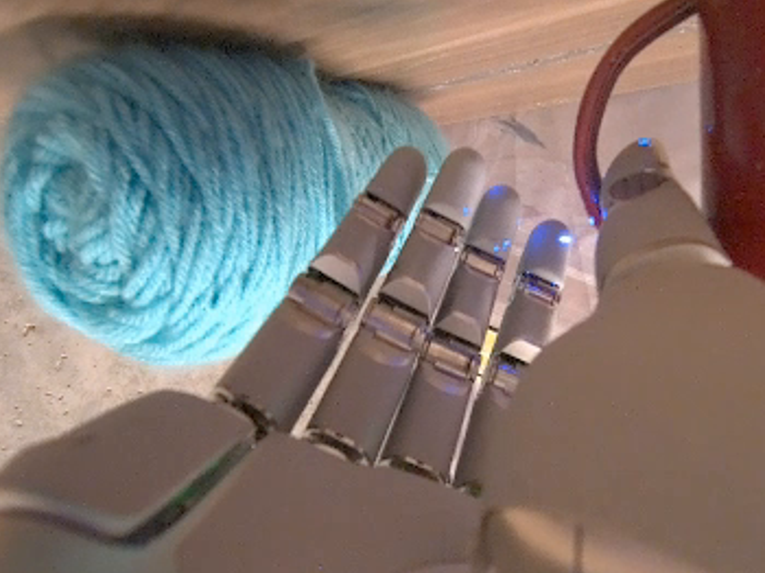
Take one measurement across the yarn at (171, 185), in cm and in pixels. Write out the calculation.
Physical size ≈ 12.0 cm
Endpoints: (39, 302), (311, 64)
Size in pixels = √((311 - 39)² + (302 - 64)²) = 361 px
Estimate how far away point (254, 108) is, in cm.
15.5
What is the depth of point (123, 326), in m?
0.150
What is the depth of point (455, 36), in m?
0.194
